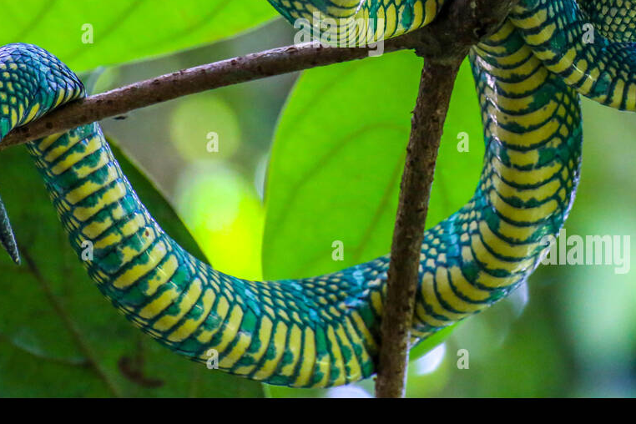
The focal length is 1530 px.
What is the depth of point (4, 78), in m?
0.37
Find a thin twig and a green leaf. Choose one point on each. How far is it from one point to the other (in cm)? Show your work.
Thin twig: at (413, 223), depth ≈ 39.1 cm
Green leaf: at (359, 166), depth ≈ 49.9 cm
Gap across the image ≈ 1.5 cm
Depth gap = 49.9 − 39.1 = 10.8 cm
Straight-line distance = √(gap across the image² + depth gap²) = √(1.5² + 10.8²) = 10.9 cm
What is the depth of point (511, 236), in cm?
43.3
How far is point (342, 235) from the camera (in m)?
0.51
